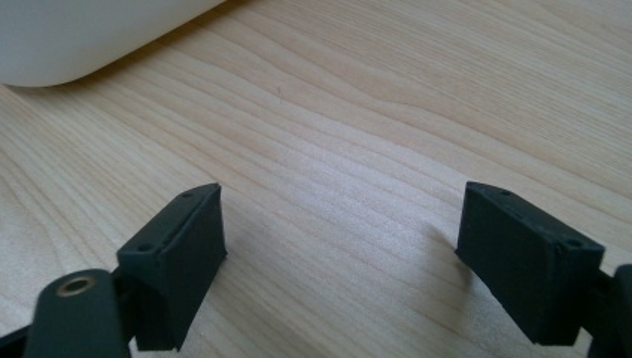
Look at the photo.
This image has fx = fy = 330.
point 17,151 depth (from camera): 12.1 cm.
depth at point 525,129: 13.3 cm.
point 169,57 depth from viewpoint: 14.8 cm.
